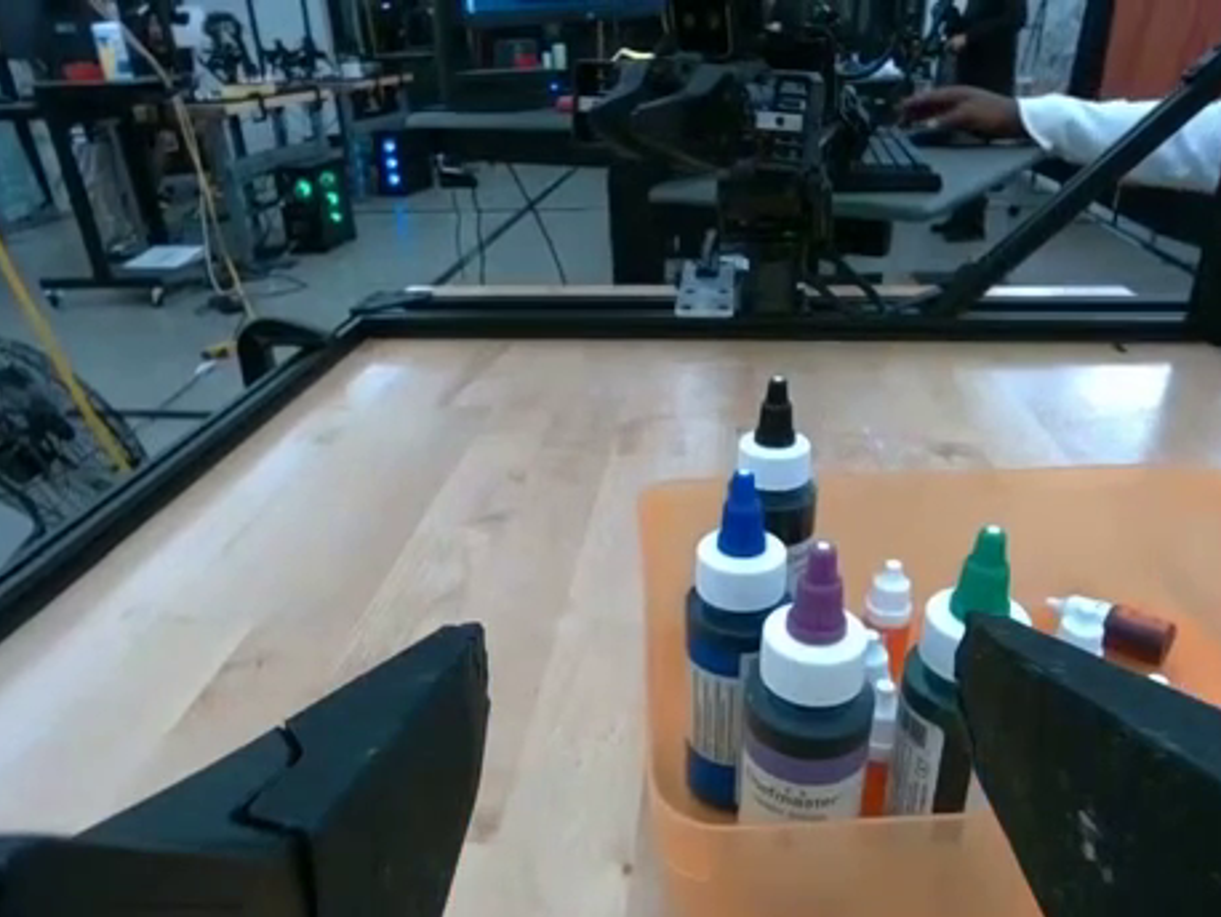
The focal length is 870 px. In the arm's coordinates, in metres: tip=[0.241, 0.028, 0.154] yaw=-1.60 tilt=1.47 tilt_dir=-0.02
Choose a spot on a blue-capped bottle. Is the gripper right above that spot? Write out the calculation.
Blue-capped bottle: pixel (737, 595)
Where the gripper would land: below the picture
Offset right in the picture ≈ 0.017 m
Offset up in the picture ≈ 0.124 m
Picture right, in the arm's axes = (cos(yaw), sin(yaw)) = (cos(-1.60), sin(-1.60)) = (-0.029, -1.000)
Picture up, in the arm's axes = (-sin(yaw), cos(yaw)) = (1.000, -0.029)
Move = offset right · picture right + offset up · picture up = 0.017 · (-0.029, -1.000) + 0.124 · (1.000, -0.029) = (0.124, -0.021) m
New position = tip + move = (0.241, 0.028) + (0.124, -0.021) = (0.365, 0.007) m
Distance to move = √(0.124² + (-0.021)²) = 0.126 m
Lined up (within 0.02 m)? 0.126 ≥ 0.02, so no
